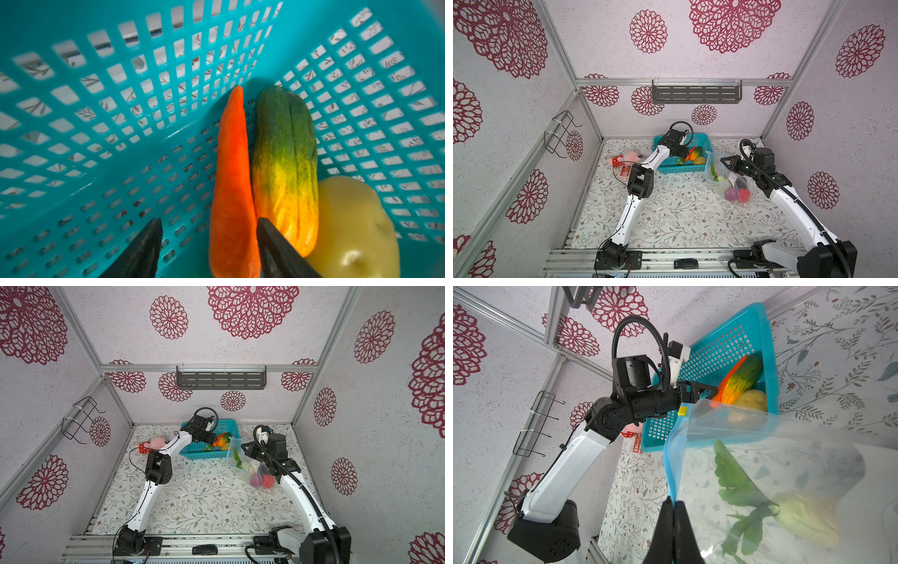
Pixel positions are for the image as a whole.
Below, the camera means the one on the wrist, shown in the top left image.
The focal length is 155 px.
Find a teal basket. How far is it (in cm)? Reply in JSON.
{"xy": [96, 125], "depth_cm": 8.4}
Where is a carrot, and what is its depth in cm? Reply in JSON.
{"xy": [231, 180], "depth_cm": 11.2}
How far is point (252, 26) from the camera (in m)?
0.099
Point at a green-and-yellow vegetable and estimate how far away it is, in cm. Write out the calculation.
Pixel: (284, 156)
Endpoints: (251, 171), (316, 170)
Size in the image = √((316 − 251)² + (171 − 170)²) = 65 px
Physical size ≈ 4.9 cm
Depth = focal length × physical size ÷ size in the image = 155 × 4.9 ÷ 65 = 11.7 cm
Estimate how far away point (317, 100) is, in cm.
13.6
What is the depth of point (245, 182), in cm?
11.3
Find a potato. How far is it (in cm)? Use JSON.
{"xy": [349, 229], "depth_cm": 10.7}
